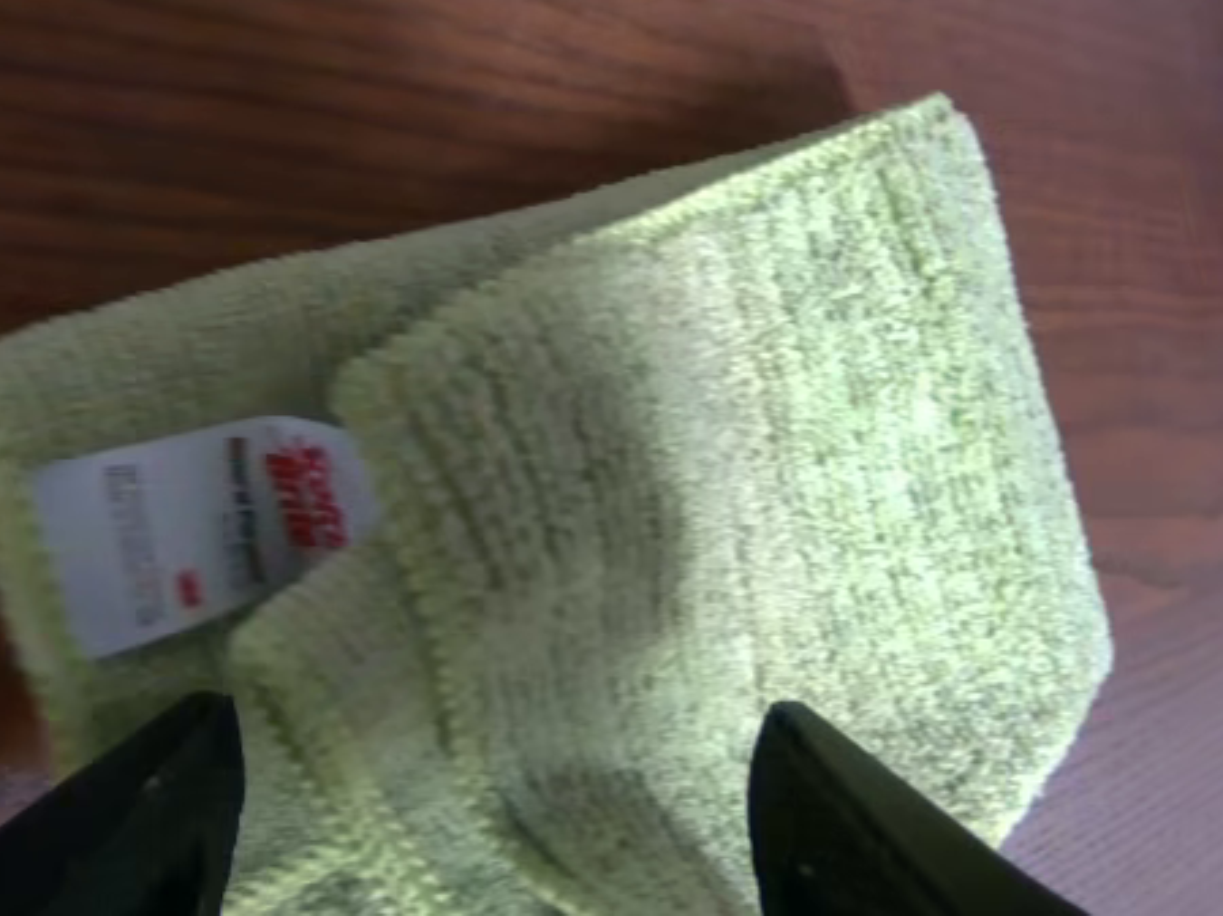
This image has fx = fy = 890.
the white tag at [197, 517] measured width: 1.9 cm
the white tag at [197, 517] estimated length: 3.2 cm
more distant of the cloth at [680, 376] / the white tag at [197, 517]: The cloth
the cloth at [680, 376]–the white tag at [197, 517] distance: 6.0 cm
